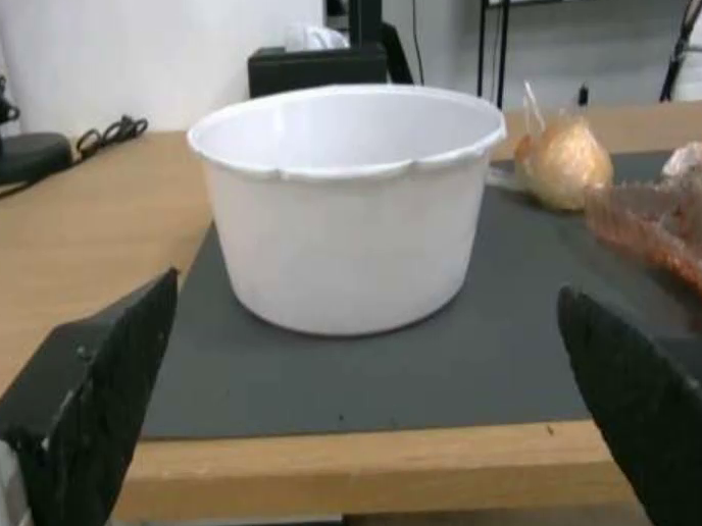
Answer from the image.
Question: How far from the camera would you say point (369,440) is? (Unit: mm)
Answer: 257 mm

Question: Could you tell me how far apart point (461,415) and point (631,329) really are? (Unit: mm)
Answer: 177 mm

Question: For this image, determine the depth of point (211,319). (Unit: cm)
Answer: 34.8 cm

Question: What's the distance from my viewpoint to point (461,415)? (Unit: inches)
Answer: 10.6 in

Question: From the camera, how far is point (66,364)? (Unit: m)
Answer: 0.084 m

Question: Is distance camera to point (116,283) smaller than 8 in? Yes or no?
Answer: no

